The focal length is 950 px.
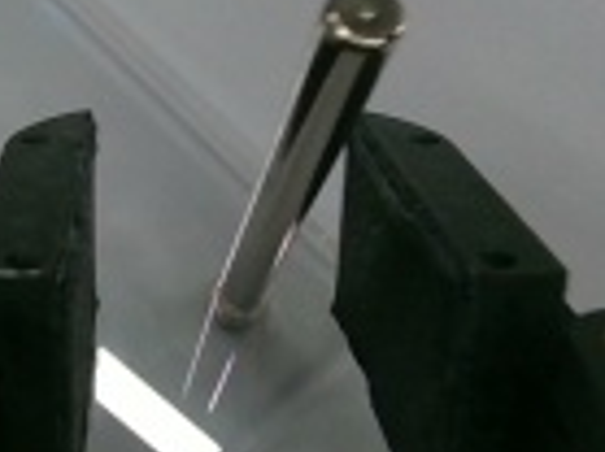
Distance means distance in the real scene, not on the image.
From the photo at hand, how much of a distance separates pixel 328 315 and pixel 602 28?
0.224 feet

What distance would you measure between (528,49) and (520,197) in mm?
26

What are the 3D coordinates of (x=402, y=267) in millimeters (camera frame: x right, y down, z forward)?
(8, 3, 86)

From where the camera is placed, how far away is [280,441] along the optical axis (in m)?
0.125

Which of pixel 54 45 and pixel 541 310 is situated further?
pixel 54 45

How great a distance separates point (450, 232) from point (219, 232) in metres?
0.058

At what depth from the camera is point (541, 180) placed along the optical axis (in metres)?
0.147

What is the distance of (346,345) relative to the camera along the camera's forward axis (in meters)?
0.131

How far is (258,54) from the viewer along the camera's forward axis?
146mm

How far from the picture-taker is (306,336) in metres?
0.131

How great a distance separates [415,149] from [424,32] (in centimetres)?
6.5

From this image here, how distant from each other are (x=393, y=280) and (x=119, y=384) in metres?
0.050

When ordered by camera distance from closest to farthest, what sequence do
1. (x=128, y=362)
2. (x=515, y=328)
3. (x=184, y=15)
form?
(x=515, y=328), (x=128, y=362), (x=184, y=15)

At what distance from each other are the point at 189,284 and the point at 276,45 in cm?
4.2

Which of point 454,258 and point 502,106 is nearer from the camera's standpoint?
point 454,258

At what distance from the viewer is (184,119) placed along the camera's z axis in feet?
0.456

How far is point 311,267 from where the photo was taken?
0.135 m

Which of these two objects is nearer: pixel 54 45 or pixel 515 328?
pixel 515 328

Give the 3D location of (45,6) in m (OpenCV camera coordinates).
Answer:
(-0.040, -0.034, 0.142)

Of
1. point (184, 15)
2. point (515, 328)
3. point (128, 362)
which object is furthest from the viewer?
point (184, 15)

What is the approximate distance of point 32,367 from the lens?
7.3 cm

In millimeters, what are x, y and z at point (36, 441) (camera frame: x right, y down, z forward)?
(-21, 17, 75)

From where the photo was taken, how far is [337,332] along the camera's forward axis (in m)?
0.132
